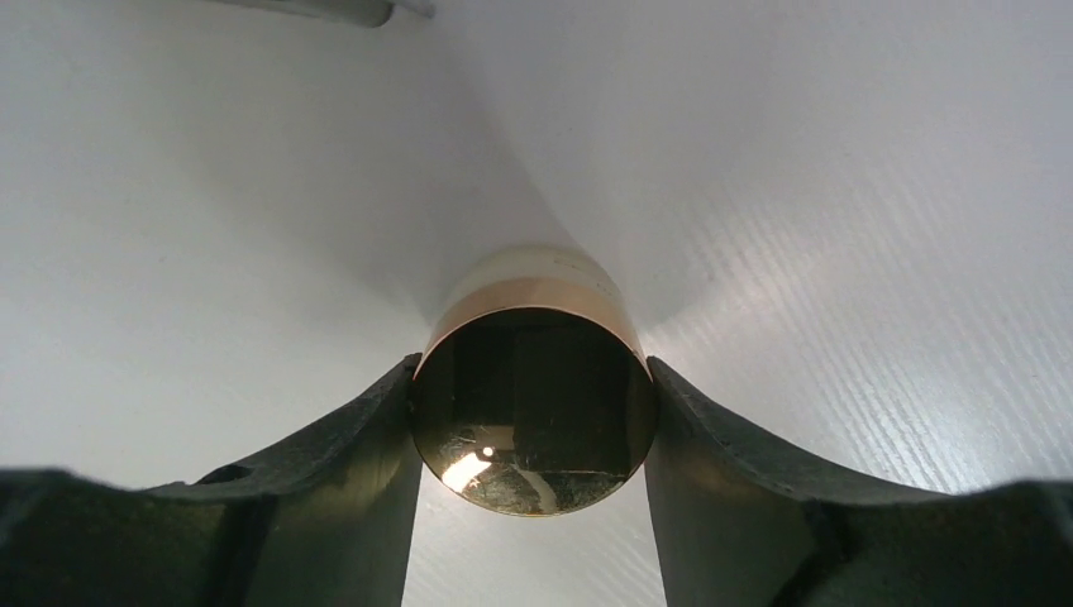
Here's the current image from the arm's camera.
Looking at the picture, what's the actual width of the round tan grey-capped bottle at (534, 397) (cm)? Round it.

Measured across, the round tan grey-capped bottle at (534, 397) comes to 5 centimeters.

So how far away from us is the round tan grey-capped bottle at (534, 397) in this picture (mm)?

The camera is separated from the round tan grey-capped bottle at (534, 397) by 119 millimeters.

